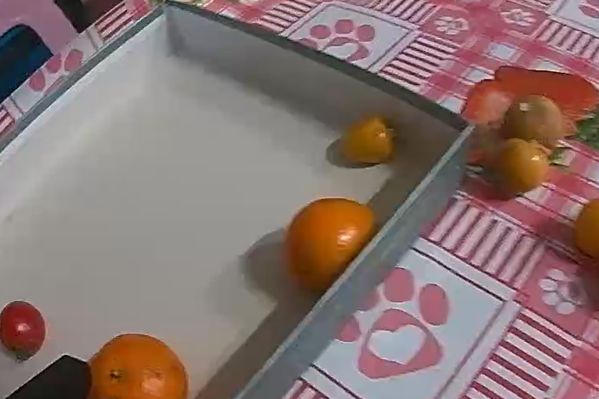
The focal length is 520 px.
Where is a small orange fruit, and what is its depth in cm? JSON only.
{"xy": [369, 139], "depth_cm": 22.2}
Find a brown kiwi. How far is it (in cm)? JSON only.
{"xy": [533, 118], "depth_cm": 21.1}
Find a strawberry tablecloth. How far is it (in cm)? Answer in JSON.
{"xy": [457, 372], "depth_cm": 18.3}
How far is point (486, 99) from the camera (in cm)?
25.0
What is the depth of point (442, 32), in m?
0.28
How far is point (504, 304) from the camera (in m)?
0.19
